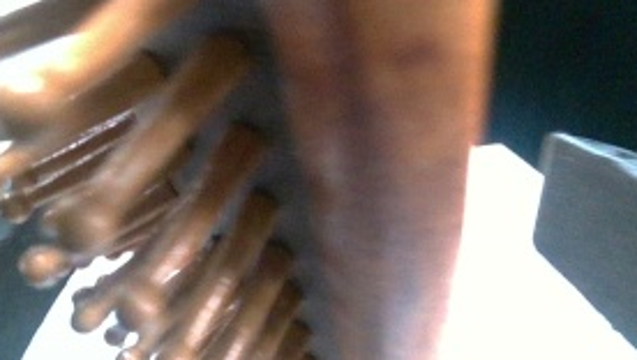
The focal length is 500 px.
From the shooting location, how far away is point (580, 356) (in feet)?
1.067

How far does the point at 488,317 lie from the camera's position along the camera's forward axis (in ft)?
1.049

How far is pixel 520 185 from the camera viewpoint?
1.556 feet

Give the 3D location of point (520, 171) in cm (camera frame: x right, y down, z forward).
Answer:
(18.8, -0.9, 49.8)

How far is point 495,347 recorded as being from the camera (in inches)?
11.84

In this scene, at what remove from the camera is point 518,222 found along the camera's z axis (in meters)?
0.421

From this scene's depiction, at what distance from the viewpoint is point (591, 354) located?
0.331 m

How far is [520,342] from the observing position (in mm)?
313

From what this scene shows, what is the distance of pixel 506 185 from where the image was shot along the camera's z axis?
46.5 cm

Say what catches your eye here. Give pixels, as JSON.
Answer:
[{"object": "brush", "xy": [379, 158]}]
